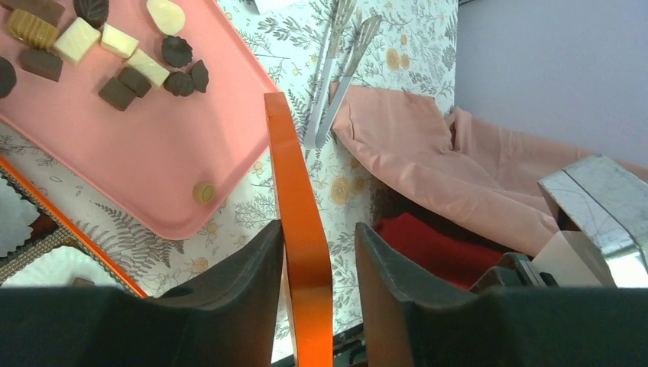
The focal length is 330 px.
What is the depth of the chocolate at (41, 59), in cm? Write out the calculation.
Real size ≈ 1.9 cm
Edge pixels: (36, 74), (45, 51)
Size in the image = √((45 - 36)² + (74 - 51)²) = 25 px
Distance from the camera = focal length × real size / size in the image = 330 × 1.9 / 25 = 25.1 cm
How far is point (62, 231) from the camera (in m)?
0.247
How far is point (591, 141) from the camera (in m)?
0.637
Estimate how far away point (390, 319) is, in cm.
7.5
